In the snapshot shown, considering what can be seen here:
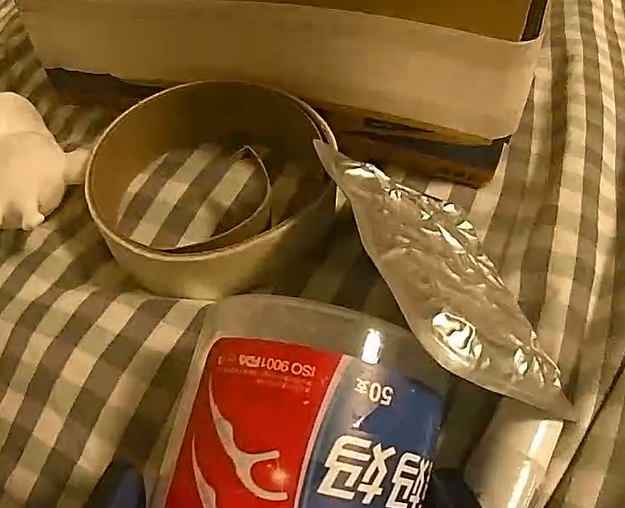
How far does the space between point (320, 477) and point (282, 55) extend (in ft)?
0.44

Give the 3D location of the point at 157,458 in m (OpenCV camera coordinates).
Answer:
(-0.041, 0.054, 0.129)

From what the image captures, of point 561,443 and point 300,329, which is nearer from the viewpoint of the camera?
point 300,329

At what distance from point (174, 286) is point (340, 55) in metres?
0.09

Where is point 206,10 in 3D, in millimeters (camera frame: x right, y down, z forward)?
(-33, -82, 161)

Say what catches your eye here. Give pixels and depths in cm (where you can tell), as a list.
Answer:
- wide tape ring [200, 275]
- clear plastic jar [294, 474]
- silver foil pouch [440, 284]: 11.3 cm

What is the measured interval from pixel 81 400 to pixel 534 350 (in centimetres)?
12.1

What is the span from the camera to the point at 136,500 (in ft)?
0.30

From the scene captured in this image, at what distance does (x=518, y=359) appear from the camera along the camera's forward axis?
10.7 cm

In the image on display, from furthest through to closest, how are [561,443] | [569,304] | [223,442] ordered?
1. [569,304]
2. [561,443]
3. [223,442]

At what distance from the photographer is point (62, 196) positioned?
18.1 cm

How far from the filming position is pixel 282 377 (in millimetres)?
91

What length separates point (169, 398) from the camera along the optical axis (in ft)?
0.46

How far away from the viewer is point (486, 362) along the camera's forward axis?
9.8 cm

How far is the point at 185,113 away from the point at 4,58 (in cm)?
14.9

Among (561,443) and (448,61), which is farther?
(448,61)

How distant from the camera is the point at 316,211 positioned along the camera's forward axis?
15.6 centimetres

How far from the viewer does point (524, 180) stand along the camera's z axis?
187mm
